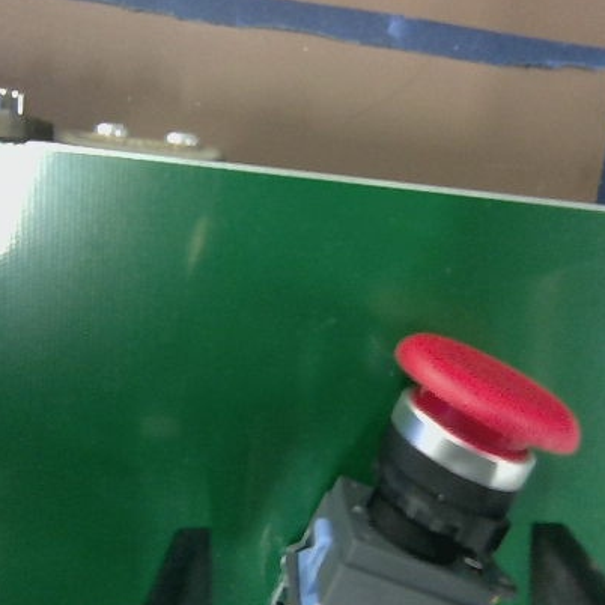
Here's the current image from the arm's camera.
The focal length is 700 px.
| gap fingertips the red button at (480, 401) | 4.5 centimeters |
